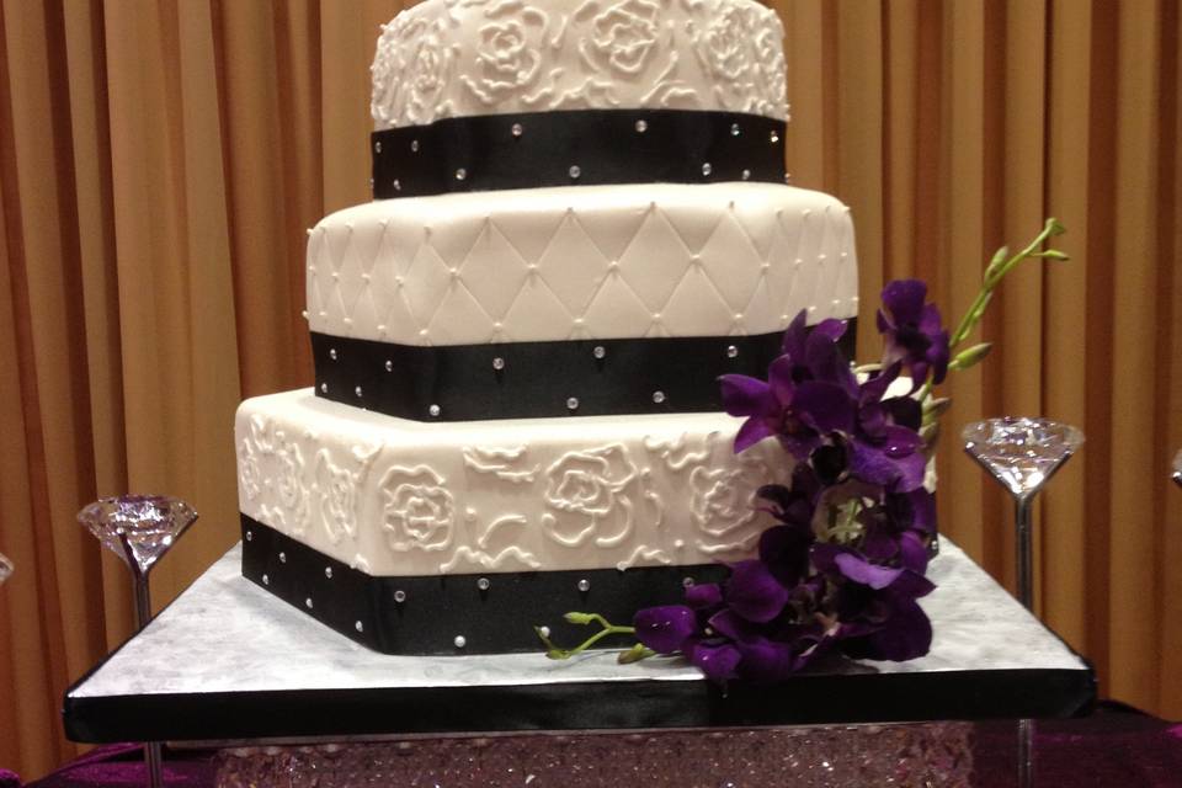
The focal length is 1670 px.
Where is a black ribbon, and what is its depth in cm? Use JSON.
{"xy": [541, 374], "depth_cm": 85.6}
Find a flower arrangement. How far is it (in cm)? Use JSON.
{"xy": [830, 500], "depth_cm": 78.4}
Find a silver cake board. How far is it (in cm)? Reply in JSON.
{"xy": [506, 693], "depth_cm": 78.4}
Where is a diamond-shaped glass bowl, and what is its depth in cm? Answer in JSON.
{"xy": [138, 526], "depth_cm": 103.0}
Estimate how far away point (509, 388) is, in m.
0.857
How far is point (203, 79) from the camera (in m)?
1.289
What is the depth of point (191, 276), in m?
1.310
